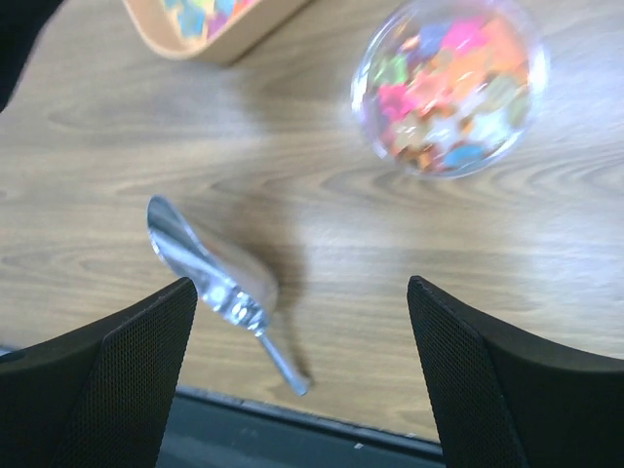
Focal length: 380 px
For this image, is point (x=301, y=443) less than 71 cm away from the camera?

Yes

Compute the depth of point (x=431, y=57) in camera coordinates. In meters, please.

Around 0.195 m.

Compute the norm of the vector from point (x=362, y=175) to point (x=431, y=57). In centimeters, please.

The distance is about 8.3 cm.

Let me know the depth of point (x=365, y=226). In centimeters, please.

Somewhere near 26.0 cm.

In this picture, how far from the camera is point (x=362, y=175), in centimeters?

Approximately 25.4 cm.

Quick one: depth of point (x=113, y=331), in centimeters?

Looks like 9.3 cm.

